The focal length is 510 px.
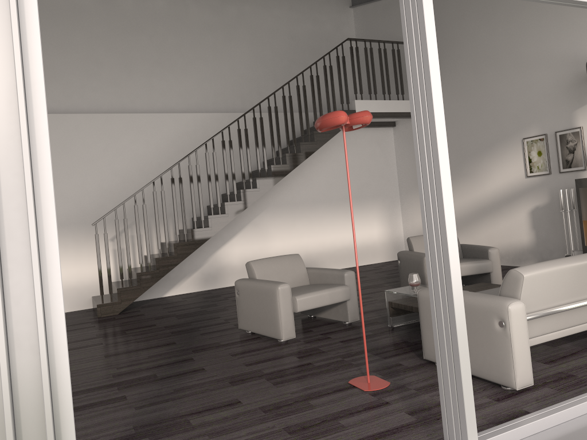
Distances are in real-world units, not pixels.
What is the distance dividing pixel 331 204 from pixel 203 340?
16.6ft

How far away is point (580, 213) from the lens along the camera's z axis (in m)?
6.14

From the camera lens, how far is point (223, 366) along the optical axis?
4.05 meters

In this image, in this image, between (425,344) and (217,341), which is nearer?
(425,344)

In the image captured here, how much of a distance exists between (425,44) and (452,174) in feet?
23.3

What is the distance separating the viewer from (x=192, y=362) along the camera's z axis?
4264mm

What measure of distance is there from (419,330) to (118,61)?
23.7 ft

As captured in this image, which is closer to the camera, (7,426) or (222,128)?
(7,426)

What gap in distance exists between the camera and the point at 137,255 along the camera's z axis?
8.09 metres

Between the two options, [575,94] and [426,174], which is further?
[575,94]

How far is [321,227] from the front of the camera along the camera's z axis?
9.53 meters

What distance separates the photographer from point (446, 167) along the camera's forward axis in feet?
7.14

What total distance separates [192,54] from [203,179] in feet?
8.83

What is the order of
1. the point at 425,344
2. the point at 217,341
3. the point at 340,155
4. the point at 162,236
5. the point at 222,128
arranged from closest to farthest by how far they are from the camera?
1. the point at 425,344
2. the point at 217,341
3. the point at 162,236
4. the point at 222,128
5. the point at 340,155

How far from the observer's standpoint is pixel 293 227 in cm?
928

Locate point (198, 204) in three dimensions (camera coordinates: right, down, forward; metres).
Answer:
(-1.61, 0.08, 8.56)

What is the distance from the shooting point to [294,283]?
5366 mm

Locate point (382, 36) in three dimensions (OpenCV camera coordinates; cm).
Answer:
(182, -337, 1044)

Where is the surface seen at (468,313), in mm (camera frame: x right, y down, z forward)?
(1101, 711, 3203)

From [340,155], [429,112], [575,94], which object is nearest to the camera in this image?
[429,112]

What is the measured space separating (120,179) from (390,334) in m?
5.27

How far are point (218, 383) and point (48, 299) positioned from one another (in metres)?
2.39

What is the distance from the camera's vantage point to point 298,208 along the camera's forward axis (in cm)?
935
